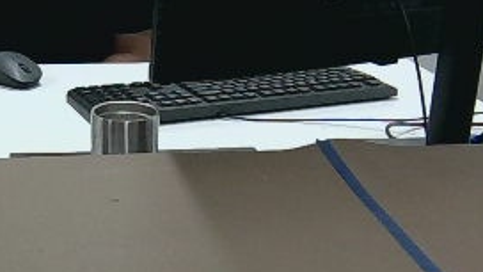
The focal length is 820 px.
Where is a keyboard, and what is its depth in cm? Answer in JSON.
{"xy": [320, 86], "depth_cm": 115.3}
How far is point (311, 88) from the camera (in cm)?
114.4
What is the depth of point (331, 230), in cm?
52.5
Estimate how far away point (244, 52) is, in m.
0.732
